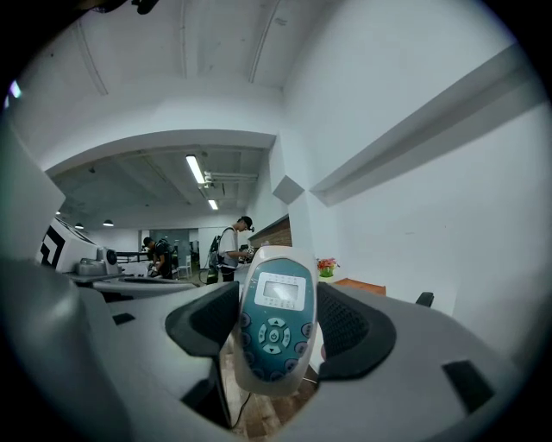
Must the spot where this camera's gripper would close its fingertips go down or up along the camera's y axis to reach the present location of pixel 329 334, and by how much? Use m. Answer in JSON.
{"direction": "down", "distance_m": 0.023}

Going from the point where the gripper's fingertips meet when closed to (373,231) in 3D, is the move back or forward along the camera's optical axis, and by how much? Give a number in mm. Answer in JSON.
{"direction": "forward", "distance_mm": 564}

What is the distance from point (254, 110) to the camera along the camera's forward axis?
119.6 centimetres

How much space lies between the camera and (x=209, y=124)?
0.99 metres

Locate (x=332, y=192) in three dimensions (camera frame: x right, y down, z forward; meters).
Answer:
(0.446, -0.223, 1.000)

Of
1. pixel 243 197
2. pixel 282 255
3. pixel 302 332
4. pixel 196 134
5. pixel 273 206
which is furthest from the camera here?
pixel 243 197

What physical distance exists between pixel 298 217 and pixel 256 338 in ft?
3.73

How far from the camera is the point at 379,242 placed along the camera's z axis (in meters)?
0.64

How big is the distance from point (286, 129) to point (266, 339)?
1468 millimetres

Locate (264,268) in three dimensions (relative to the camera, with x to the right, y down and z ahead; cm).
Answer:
(-1.0, 3.8, 9.6)

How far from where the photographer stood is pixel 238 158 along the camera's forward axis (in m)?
3.01

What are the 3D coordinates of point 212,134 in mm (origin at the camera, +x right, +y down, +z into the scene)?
(-637, -835, 1062)

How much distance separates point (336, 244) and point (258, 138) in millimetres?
1268

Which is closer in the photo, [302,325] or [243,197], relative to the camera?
[302,325]

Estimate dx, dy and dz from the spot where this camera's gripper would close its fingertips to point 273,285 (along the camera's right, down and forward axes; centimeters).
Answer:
(0.4, -0.5, -1.7)

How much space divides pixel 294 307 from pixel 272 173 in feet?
4.53

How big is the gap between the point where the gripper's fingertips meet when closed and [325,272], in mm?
775

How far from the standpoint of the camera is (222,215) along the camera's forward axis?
18.965 feet

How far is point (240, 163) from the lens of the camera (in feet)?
10.20

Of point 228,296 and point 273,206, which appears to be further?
point 273,206

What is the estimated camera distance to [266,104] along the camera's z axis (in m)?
1.27

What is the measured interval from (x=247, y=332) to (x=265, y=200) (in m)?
2.64

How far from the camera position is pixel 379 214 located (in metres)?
0.63

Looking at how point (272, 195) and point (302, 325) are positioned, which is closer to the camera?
point (302, 325)

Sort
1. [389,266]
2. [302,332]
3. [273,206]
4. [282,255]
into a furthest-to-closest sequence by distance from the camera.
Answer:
[273,206], [389,266], [282,255], [302,332]

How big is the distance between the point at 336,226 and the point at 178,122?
173.5 cm

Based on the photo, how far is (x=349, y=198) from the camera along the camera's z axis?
0.84 meters
